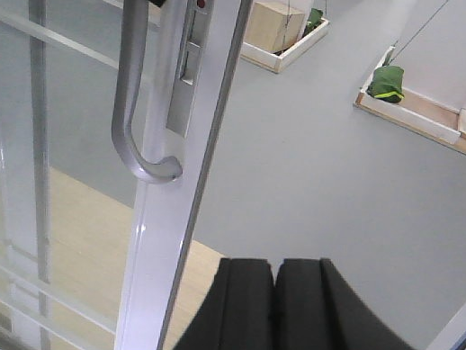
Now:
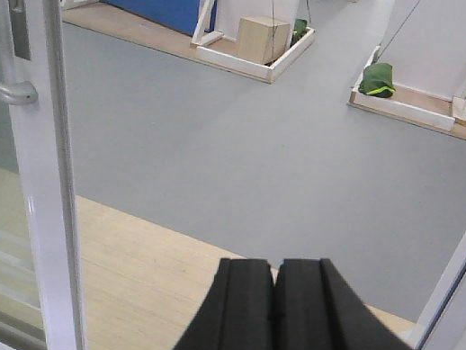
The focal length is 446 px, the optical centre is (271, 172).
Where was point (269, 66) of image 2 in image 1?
[278, 55]
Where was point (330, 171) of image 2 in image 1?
[328, 175]
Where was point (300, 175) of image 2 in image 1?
[297, 176]
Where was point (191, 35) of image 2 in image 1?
hidden
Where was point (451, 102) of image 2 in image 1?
[458, 114]
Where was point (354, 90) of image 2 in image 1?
[362, 91]
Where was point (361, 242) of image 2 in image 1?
[350, 254]
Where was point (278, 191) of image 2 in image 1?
[272, 190]
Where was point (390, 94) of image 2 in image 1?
[399, 99]
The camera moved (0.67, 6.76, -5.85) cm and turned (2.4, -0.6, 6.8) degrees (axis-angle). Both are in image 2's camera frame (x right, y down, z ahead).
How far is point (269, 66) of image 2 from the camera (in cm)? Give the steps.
Same point in image 1: (278, 55)
Lens distortion: small
Without the rotation = (278, 55) rotated by (-2.4, 0.6, -6.8) degrees = (270, 74)
Parallax in y = 74 - 66 = 8 px, too small to triangulate
Depth: about 285.2 cm
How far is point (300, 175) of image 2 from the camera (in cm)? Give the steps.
Same point in image 1: (297, 176)
Lens distortion: small
Without the rotation = (297, 176) rotated by (-2.4, 0.6, -6.8) degrees = (303, 191)
Parallax in y = 191 - 175 = 16 px
Pixels from centre = 191 - 172 = 19 px
Depth = (focal length * move down - pixels from centre * move ahead) / parallax = (446 * 6.76 - 19 * (-5.85)) / 16 = (3014.96 - (-111.15)) / 16 = 3126.11 / 16 = 195.4 cm
